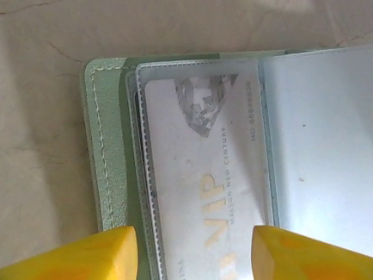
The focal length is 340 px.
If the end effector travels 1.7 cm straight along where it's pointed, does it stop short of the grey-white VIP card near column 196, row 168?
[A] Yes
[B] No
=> [A] Yes
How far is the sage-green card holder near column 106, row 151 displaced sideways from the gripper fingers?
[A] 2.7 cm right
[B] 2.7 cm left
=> [B] 2.7 cm left
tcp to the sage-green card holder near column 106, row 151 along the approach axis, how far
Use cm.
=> 2.0 cm
